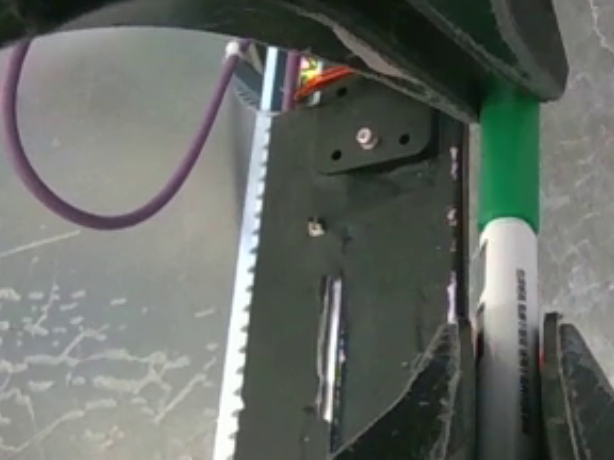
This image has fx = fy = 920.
Input: When you look at this photo, can you tell me which of the two, point (316, 201) or point (15, 9), is positioned farther away from the camera that took it?
Output: point (316, 201)
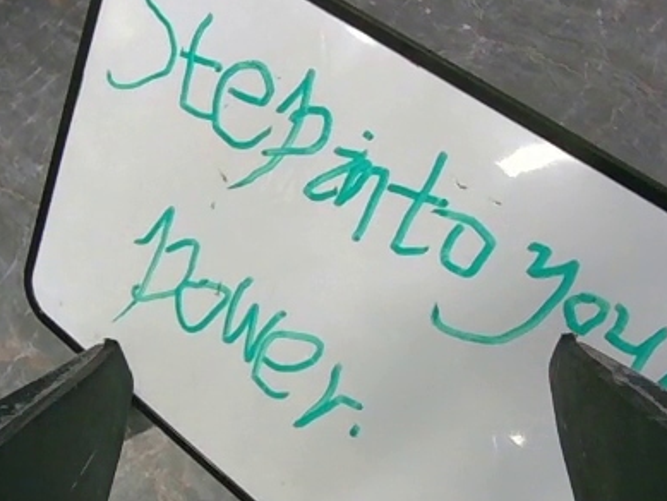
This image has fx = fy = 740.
Input: When you look at this photo, can you tell me which of the two, point (273, 297) or point (482, 126), is positioned farther away from the camera that took it?
Output: point (273, 297)
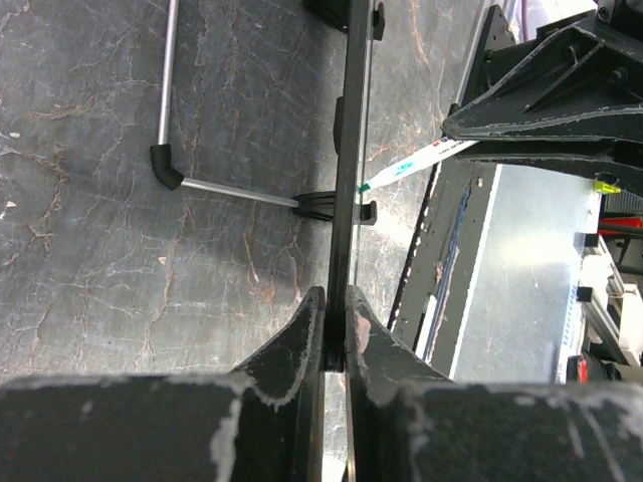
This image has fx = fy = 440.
Input: When you look at this photo, can you tell me which of the two, point (250, 409) or point (541, 68), is positioned farther away from the camera that took it?
Output: point (541, 68)
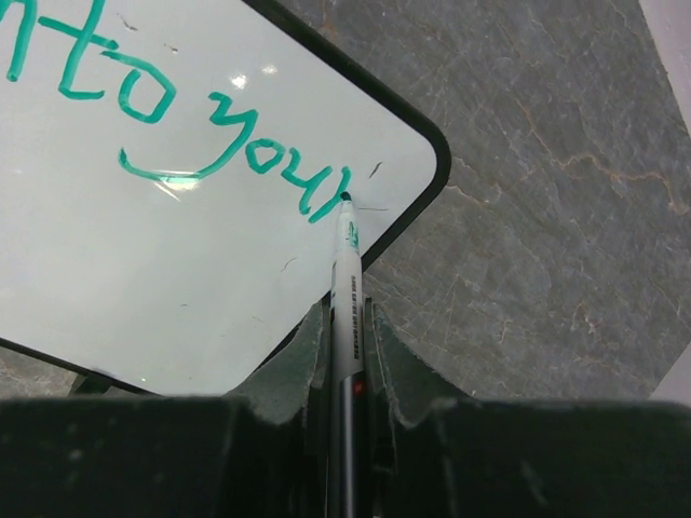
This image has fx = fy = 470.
Input: When you look at this photo, can you tell me which of the two, point (258, 295) or point (644, 214), is positioned farther away from the camera that took it?
Output: point (644, 214)
